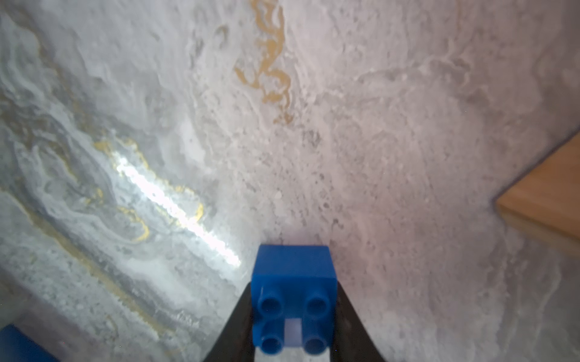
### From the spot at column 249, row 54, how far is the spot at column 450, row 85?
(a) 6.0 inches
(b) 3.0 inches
b

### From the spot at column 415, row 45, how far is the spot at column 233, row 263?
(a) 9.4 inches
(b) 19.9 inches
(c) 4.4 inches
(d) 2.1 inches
c

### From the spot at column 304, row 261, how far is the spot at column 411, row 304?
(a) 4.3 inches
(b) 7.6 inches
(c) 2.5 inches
c

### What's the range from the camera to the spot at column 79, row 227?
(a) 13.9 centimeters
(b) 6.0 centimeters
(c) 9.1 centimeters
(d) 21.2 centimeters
c

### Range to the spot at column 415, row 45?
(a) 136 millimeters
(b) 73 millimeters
b

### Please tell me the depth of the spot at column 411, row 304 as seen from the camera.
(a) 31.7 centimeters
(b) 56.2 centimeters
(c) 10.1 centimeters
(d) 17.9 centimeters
c

